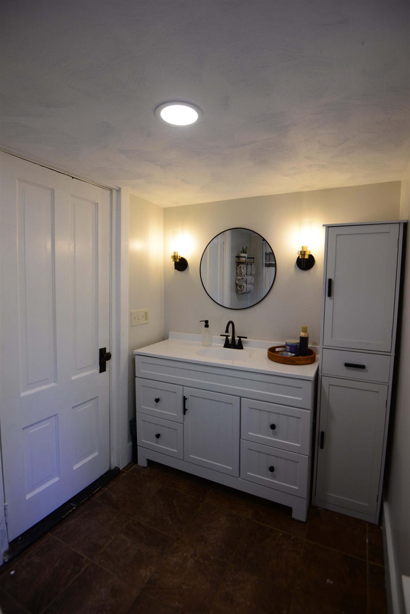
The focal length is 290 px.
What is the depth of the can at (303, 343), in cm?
201.5
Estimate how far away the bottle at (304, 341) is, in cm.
201.5
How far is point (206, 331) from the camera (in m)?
2.29
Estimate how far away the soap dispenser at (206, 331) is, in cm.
233.4
